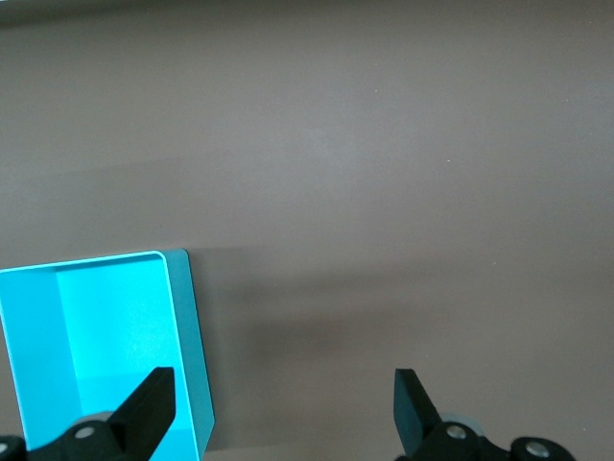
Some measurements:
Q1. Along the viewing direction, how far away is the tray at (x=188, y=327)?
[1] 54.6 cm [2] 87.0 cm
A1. 1

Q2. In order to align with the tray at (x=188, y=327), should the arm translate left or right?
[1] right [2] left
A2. 2

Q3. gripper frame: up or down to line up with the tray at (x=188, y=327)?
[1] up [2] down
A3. 2

